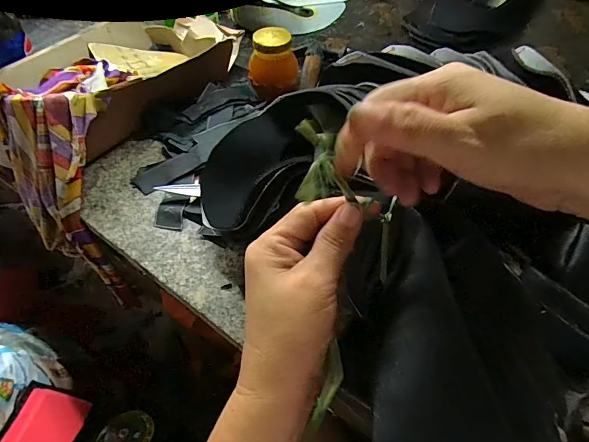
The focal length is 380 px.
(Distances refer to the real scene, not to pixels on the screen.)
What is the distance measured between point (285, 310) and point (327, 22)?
743 mm

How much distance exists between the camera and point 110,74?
0.499 metres

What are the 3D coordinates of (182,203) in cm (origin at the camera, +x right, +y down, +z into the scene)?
(-12.5, -1.9, 42.7)

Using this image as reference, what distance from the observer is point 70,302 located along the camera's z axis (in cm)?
119.4

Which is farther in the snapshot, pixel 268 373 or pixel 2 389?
pixel 2 389

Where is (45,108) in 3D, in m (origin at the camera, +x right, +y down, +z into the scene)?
(-0.263, -0.119, 0.406)

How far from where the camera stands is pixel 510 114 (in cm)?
16.0

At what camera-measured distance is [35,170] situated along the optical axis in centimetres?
43.9

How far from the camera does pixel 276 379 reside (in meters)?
0.198

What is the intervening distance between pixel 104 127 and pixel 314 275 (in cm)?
35.5

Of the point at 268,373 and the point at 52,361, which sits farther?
the point at 52,361

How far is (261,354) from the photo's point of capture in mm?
202

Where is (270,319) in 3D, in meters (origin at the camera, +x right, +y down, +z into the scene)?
(-0.013, 0.052, 0.202)

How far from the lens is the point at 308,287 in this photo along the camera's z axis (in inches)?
8.12

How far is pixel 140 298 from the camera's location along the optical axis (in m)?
0.564

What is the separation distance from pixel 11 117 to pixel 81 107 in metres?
0.081

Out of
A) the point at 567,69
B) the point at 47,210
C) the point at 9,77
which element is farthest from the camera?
the point at 567,69

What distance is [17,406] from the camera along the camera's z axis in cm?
42.7

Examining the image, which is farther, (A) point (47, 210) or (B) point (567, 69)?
(B) point (567, 69)

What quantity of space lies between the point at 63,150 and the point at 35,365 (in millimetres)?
269

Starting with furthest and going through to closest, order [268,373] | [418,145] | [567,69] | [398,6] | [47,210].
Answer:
[398,6], [567,69], [47,210], [268,373], [418,145]

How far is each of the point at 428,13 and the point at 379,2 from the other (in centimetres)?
13.0

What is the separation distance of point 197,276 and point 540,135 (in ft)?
1.009
